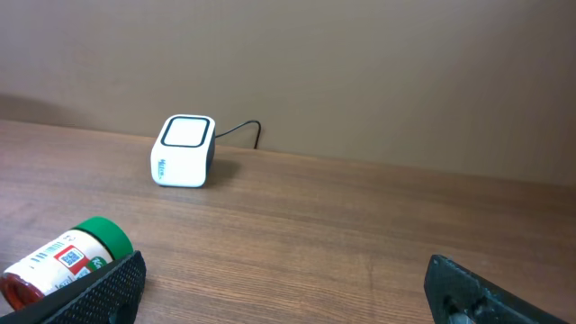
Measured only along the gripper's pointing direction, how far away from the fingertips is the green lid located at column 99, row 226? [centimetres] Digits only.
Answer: 16.1
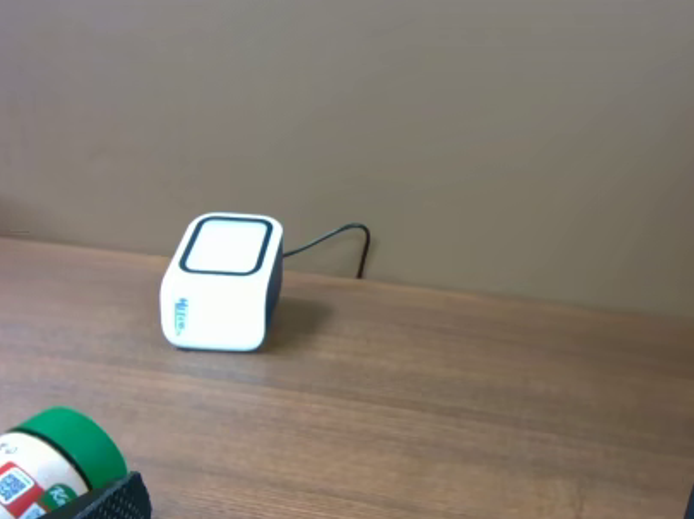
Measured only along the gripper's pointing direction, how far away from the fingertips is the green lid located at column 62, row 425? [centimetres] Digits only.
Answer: 16.1
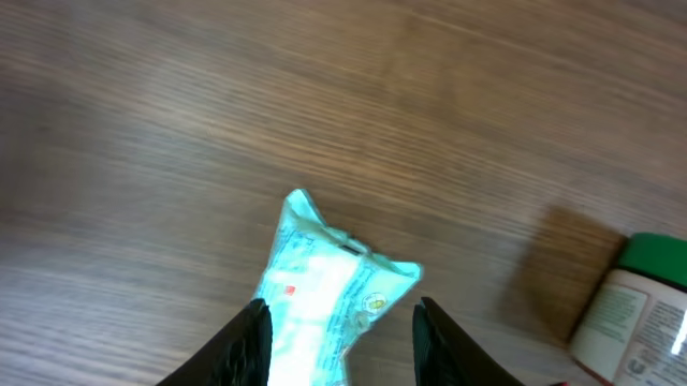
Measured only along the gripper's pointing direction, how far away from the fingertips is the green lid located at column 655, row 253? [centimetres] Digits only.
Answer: 8.1
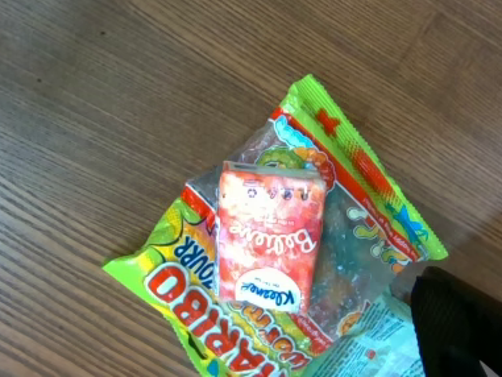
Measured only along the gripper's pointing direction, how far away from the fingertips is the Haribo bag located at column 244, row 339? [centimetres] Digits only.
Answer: 10.5
